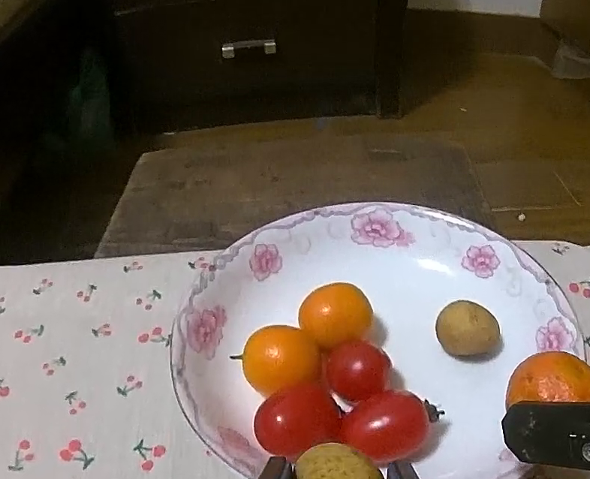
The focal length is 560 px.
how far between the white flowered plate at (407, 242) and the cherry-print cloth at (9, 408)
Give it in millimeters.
Around 234 mm, point to point.
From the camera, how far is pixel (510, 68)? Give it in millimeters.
Around 1283 mm.
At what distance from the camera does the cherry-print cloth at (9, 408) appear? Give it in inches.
10.1 in, roughly.
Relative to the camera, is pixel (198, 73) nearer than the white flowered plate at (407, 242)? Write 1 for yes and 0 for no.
0
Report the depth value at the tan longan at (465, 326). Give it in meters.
It's roughly 0.244 m from the lens.
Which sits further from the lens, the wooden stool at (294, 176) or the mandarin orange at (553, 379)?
The wooden stool is further.
